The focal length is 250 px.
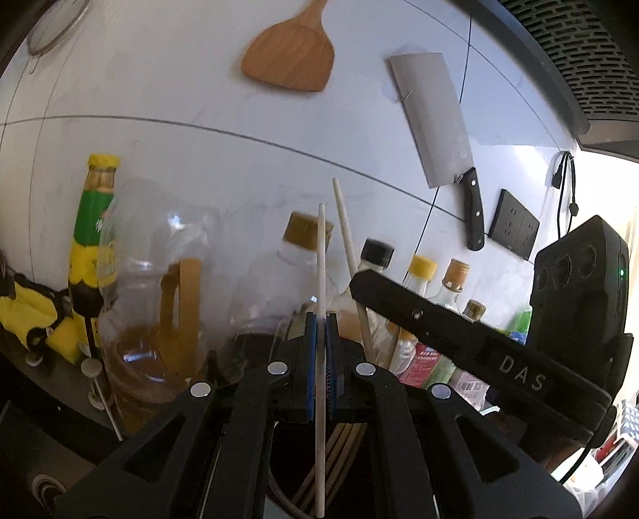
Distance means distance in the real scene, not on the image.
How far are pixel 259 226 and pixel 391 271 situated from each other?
0.177 meters

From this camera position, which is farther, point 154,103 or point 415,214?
point 415,214

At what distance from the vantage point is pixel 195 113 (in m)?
0.203

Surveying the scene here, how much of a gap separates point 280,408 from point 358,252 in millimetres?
241

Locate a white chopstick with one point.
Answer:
(322, 256)

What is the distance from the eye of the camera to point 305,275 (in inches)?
7.16

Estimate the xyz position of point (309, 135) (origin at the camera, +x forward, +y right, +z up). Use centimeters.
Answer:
(23.9, -1.0, 13.2)

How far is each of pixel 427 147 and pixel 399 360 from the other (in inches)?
9.85

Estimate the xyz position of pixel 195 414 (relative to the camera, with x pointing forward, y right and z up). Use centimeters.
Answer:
(5.4, -3.5, -4.4)

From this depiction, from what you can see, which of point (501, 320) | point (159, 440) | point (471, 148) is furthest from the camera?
point (501, 320)

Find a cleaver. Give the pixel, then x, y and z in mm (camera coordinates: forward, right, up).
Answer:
(435, 120), at (247, 147, 175)

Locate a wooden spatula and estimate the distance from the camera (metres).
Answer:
[292, 60], 0.197 metres

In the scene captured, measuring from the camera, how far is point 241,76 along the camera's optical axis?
200mm

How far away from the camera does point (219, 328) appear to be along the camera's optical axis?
0.283 meters

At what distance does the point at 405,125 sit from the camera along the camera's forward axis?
25.4 centimetres

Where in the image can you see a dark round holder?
(280, 493)

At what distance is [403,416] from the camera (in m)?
0.055

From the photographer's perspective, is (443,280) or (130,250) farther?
(443,280)

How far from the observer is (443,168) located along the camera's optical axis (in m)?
0.274

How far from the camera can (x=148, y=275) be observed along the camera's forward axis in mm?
198

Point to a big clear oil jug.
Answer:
(160, 304)

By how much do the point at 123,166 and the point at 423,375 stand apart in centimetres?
48.6
